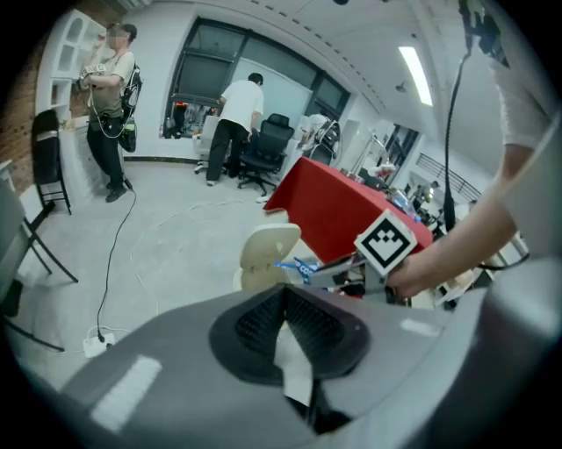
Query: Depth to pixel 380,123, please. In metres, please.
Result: 2.93 meters.
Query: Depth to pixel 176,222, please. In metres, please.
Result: 0.94 meters.
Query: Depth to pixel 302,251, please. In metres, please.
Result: 1.21 meters.
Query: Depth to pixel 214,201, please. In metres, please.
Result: 1.34 meters.
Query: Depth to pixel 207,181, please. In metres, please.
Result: 1.53 meters.
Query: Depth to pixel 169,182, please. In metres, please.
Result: 1.30 meters.
